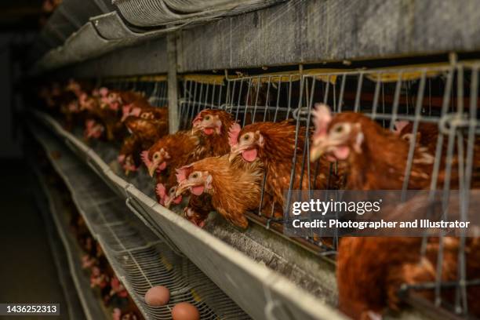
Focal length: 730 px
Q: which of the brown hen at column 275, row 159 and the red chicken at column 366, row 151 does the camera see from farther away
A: I think the brown hen.
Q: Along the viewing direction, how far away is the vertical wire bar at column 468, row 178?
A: Close to 97 cm.
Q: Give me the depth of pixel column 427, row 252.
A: The depth is 97 cm.
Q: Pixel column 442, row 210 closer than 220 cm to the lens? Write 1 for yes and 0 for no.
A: 1
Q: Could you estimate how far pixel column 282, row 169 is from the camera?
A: About 140 cm.
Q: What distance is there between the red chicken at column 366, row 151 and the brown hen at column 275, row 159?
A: My estimate is 39 cm.
